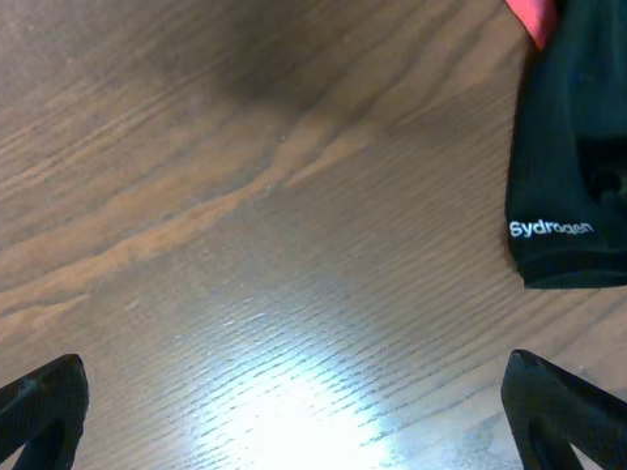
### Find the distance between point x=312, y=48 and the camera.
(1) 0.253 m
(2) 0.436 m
(1) 0.253 m

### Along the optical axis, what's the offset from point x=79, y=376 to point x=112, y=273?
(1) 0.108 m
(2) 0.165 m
(2) 0.165 m

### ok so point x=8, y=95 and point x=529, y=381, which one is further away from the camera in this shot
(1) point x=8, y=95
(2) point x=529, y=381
(1) point x=8, y=95

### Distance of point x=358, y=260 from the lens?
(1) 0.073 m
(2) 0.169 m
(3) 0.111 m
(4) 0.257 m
(4) 0.257 m

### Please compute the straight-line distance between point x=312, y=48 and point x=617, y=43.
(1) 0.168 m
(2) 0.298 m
(1) 0.168 m

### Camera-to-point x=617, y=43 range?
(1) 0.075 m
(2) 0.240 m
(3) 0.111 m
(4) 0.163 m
(2) 0.240 m

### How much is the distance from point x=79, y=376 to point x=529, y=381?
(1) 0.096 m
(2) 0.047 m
(1) 0.096 m

